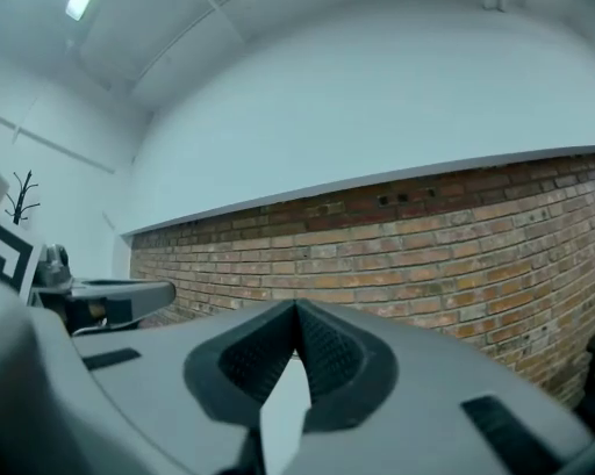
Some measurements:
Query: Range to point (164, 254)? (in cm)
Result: 113.3 centimeters
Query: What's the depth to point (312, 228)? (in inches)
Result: 28.6 inches
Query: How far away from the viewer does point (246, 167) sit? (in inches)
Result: 29.2 inches
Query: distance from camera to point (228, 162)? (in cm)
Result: 80.1 centimeters
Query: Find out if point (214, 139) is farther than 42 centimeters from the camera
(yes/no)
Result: yes
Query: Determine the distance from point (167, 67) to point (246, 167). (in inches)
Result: 74.3 inches
